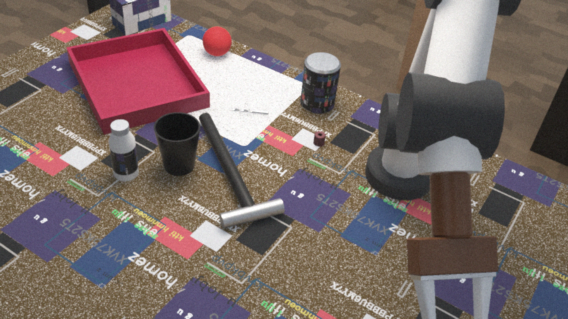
3D distance between the gear located at <319, 138> and the hammer located at <237, 183> - 20.7 cm
the gear located at <319, 138> distance to camera - 121.3 cm
sensor-to-hammer located at <237, 183> distance - 110.0 cm
depth order the cup located at <177, 151> vs the point at <475, 238> - farther - The cup located at <177, 151>
the ball located at <217, 41> depth (from camera) - 138.5 cm
